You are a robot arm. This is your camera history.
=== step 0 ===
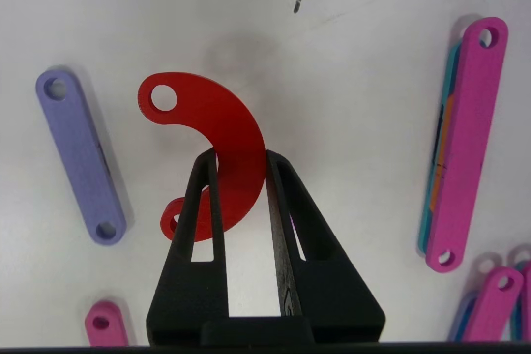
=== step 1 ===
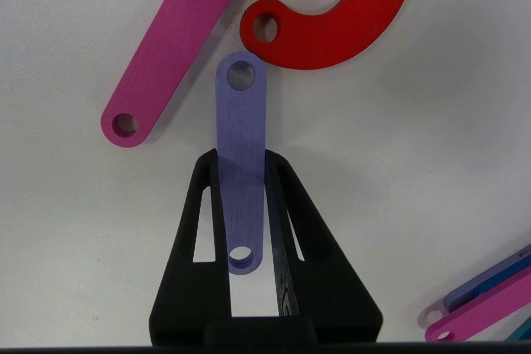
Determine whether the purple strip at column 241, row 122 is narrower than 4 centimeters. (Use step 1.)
Yes
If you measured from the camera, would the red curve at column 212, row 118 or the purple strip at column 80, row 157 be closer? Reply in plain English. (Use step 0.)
That would be the red curve.
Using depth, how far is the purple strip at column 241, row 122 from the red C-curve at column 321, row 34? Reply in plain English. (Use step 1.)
Around 4.3 centimeters, point to point.
